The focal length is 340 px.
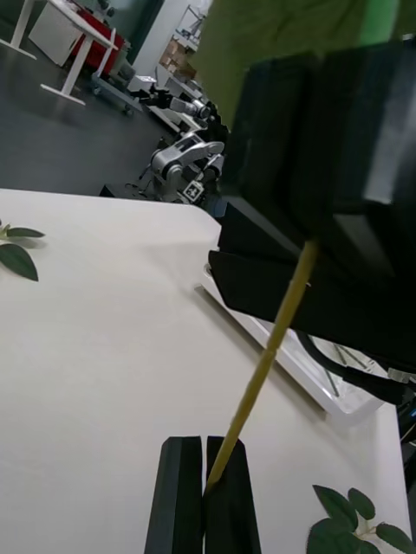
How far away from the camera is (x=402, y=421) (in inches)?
38.62

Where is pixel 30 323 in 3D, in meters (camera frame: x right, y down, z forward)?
(-0.177, 0.047, 0.342)

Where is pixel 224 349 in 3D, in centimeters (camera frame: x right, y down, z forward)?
(2.7, 11.0, 52.0)

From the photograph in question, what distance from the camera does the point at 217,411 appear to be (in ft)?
1.336

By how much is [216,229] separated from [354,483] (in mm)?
677

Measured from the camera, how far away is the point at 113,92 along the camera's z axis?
17.875 ft

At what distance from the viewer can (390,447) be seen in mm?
600

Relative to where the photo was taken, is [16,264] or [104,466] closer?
[104,466]

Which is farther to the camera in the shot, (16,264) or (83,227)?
(83,227)

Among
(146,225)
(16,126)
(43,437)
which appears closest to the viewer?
(43,437)

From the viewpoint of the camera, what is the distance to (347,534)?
1.192ft

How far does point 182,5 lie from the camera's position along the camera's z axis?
601.8 cm

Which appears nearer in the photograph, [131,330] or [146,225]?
[131,330]

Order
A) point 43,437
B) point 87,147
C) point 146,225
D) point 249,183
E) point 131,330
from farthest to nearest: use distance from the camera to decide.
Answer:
1. point 87,147
2. point 146,225
3. point 131,330
4. point 43,437
5. point 249,183

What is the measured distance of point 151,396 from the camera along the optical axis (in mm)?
365

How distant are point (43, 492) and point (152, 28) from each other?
7724 mm

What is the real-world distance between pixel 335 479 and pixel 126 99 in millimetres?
6367

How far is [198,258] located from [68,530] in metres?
0.546

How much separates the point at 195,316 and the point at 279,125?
18.90 inches

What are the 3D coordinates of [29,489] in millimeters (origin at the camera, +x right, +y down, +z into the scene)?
(-123, 149, 235)

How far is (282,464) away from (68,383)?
26.7cm

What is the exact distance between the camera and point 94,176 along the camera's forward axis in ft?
9.362

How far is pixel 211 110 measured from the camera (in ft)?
7.055
